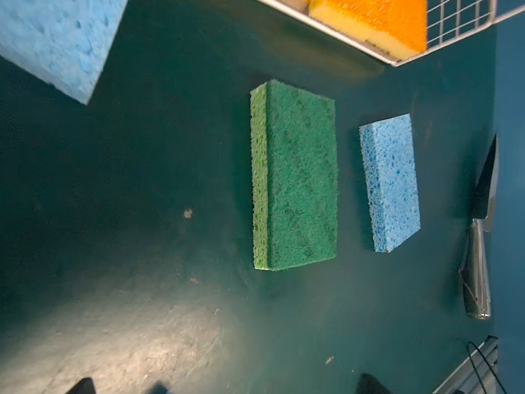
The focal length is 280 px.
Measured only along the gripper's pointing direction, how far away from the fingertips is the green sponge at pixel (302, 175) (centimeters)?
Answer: 12.3cm
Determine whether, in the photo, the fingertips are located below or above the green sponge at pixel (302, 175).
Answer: Below
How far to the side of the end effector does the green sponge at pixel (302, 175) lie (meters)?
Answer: Right 0.051m
